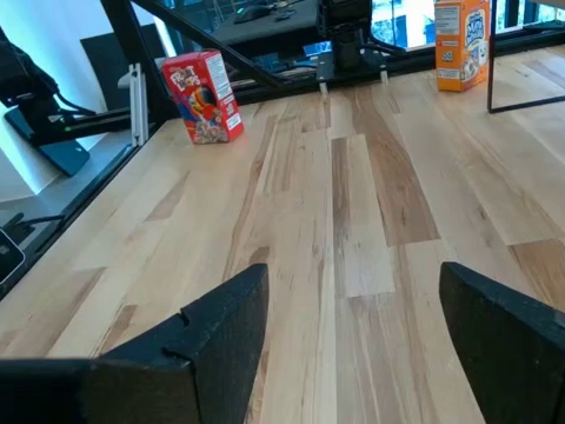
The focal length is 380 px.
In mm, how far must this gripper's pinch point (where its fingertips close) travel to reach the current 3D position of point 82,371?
80

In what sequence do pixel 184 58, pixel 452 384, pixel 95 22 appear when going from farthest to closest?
pixel 95 22, pixel 184 58, pixel 452 384

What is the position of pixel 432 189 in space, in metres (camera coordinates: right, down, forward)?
(0.146, -0.022, 0.356)

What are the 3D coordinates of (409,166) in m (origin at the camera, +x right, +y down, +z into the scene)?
(0.138, -0.049, 0.402)

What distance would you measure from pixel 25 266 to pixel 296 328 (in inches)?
12.30

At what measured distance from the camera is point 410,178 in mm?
382

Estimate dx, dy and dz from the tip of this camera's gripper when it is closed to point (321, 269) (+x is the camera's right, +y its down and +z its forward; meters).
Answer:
(0.011, 0.027, 0.198)

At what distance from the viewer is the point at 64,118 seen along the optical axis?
82.6 cm

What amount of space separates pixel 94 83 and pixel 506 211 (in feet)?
13.600

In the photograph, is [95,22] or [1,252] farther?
[95,22]

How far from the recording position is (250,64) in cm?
69.0

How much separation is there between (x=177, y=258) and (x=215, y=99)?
0.270m

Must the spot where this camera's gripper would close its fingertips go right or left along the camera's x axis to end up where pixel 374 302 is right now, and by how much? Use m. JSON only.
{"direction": "right", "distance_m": 0.044}

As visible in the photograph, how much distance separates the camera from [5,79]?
0.720m

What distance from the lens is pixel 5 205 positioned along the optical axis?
310.1cm

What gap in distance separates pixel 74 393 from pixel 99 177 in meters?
0.601

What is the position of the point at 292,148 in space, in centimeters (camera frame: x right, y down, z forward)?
(1.5, -8.4, 51.0)

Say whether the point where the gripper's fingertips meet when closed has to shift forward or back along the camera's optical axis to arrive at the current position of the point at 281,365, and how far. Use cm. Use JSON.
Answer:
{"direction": "forward", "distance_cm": 13.6}

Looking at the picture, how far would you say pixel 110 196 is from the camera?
1.728ft

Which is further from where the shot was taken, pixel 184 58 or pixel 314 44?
pixel 314 44

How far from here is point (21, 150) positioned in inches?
118.61

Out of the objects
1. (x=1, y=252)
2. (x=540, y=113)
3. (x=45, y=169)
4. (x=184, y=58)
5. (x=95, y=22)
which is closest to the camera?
(x=1, y=252)

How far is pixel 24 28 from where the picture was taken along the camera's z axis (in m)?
3.160

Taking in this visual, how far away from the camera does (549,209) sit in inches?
11.46

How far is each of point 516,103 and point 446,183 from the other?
210 millimetres

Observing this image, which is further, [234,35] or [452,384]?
[234,35]

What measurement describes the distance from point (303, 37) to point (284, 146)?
0.601 m
